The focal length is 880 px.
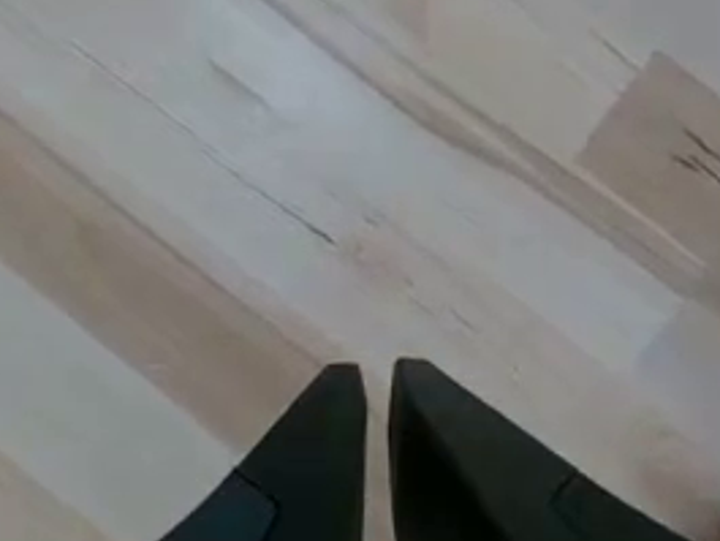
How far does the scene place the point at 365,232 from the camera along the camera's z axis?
0.267 meters

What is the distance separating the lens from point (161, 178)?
0.264 meters

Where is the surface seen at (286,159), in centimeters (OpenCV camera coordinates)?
(-2.3, -3.4, 26.7)

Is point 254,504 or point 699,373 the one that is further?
point 699,373

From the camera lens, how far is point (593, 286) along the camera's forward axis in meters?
0.271

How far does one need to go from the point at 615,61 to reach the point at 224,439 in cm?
16.5

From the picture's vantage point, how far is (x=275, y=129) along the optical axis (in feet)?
0.877

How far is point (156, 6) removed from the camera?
267mm

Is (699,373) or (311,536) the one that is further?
(699,373)

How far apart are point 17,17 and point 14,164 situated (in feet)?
0.151

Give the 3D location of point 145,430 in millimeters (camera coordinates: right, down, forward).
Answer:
(-64, 48, 260)

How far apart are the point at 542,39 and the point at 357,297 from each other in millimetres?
97

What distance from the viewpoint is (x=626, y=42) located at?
276mm

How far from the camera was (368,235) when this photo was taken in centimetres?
26.7

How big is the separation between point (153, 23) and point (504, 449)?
0.725 ft

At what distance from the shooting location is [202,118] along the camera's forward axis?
26.6cm

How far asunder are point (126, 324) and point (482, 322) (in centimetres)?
10.7

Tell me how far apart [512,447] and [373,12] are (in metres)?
0.212

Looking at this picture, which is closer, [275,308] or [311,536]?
[311,536]

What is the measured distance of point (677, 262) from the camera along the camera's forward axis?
0.273 metres

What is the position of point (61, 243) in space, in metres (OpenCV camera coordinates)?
(-0.091, -0.008, 0.261)
